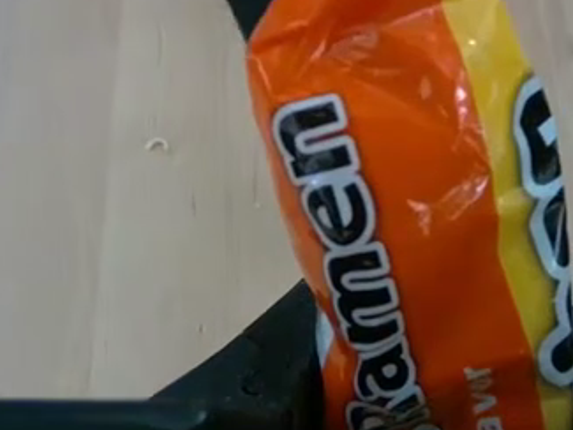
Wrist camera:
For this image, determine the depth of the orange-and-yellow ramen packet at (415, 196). 58 millimeters
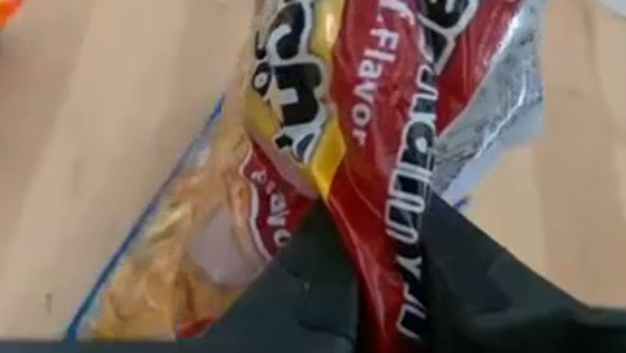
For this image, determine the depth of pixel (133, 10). 304 millimeters
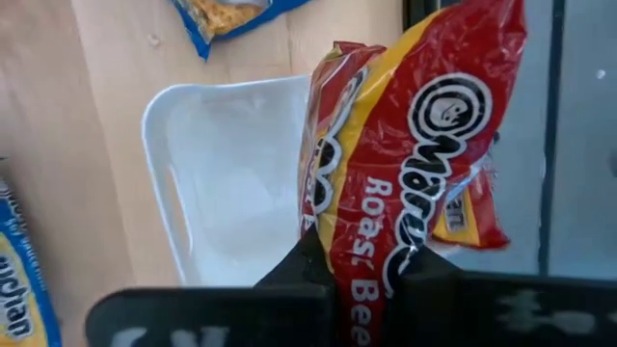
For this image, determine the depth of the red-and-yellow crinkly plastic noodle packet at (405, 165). 66 millimeters
